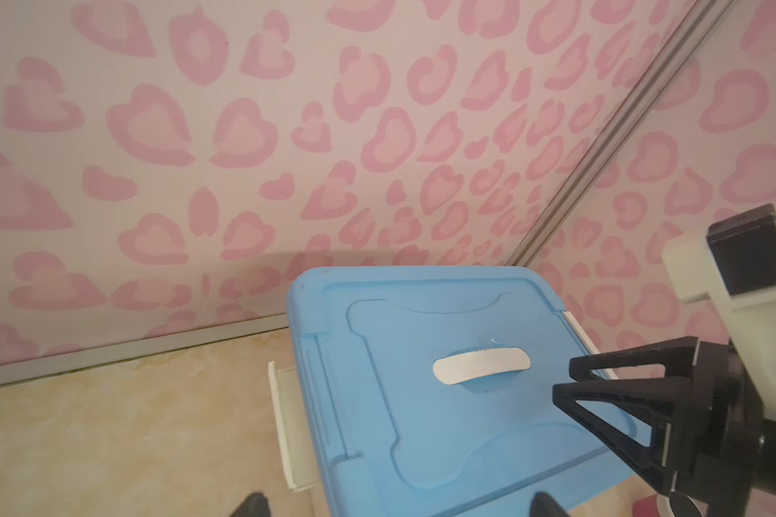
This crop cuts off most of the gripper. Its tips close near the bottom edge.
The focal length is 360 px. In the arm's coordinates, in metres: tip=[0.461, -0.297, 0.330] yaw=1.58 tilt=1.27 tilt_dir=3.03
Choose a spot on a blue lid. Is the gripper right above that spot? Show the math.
Blue lid: pixel (439, 459)
Spot straight below the gripper: below the image
Error right in the image ≈ 0.088 m
Error up in the image ≈ 0.081 m
Image right, in the arm's axes = (cos(yaw), sin(yaw)) = (cos(1.58), sin(1.58)) = (-0.009, 1.000)
Image up, in the arm's axes = (-sin(yaw), cos(yaw)) = (-1.000, -0.009)
Move = error right × image right + error up × image up = 0.088 × (-0.009, 1.000) + 0.081 × (-1.000, -0.009) = (-0.082, 0.087) m
Goal = tip + move = (0.461, -0.297) + (-0.082, 0.087) = (0.379, -0.210) m
Distance to move = √((-0.082)² + 0.087²) = 0.120 m
Lined up (within 0.02 m)? 0.120 ≥ 0.02, so no
